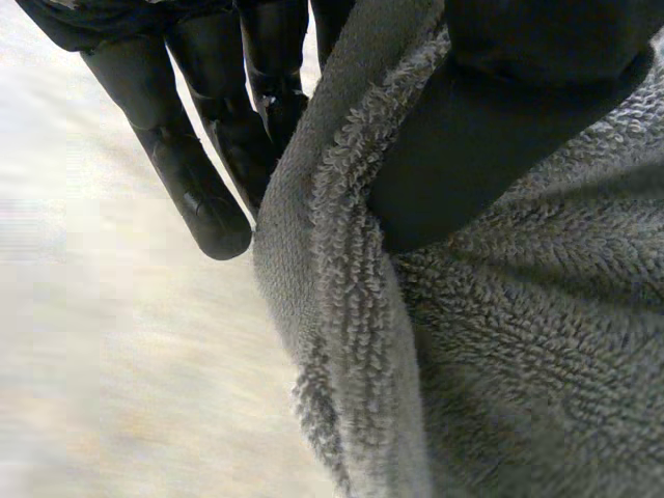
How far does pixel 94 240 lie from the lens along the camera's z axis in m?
0.57

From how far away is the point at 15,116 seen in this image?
0.60 meters

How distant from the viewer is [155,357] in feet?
1.77

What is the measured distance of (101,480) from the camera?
489mm

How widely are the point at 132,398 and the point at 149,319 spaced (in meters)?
0.10

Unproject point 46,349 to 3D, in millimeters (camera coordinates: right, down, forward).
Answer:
(-368, 124, 518)

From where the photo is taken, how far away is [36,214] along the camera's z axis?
22.23 inches

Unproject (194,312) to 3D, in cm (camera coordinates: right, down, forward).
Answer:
(-19.2, 8.4, 56.5)

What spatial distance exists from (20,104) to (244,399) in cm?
54.9

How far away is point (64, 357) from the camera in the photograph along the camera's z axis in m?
0.52

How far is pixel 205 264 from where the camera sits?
58.8 centimetres

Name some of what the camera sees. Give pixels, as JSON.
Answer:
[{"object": "towel", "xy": [498, 342]}]

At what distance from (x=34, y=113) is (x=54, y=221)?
178mm

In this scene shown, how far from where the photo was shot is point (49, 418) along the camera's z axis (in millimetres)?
498

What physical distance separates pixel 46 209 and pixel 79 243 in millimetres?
70
